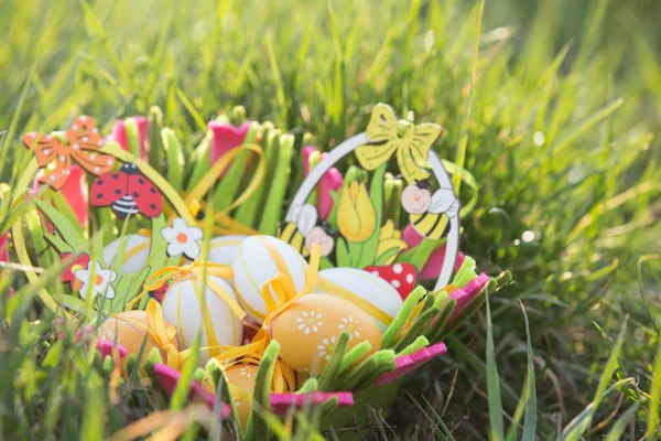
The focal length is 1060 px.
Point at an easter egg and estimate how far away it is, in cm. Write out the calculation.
Position in the image: (321, 331)
Edges: (271, 337), (375, 322)
Apparent size = sqrt((375 - 271)**2 + (337 - 322)**2) = 105 px
Real size ~ 5.5 cm
Distance = focal length * real size / apparent size = 1060 * 5.5 / 105 = 55.5 cm
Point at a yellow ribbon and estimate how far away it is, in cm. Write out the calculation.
Position in the image: (273, 312)
Edges: (249, 356), (316, 244)
Apparent size = sqrt((316 - 249)**2 + (356 - 244)**2) = 131 px
Real size ~ 7.1 cm
Distance = focal length * real size / apparent size = 1060 * 7.1 / 131 = 57.5 cm
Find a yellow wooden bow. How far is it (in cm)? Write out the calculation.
Position in the image: (398, 143)
Edges: (367, 132), (427, 153)
Apparent size = sqrt((427 - 367)**2 + (153 - 132)**2) = 64 px
Real size ~ 3.9 cm
Distance = focal length * real size / apparent size = 1060 * 3.9 / 64 = 64.6 cm
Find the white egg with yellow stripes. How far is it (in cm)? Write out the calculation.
Position in the image: (263, 270)
Edges: (239, 301), (288, 244)
Apparent size = sqrt((288 - 239)**2 + (301 - 244)**2) = 75 px
Real size ~ 4.2 cm
Distance = focal length * real size / apparent size = 1060 * 4.2 / 75 = 59.4 cm
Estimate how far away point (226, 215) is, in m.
0.676
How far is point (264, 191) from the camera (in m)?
0.682
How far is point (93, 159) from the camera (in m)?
0.637
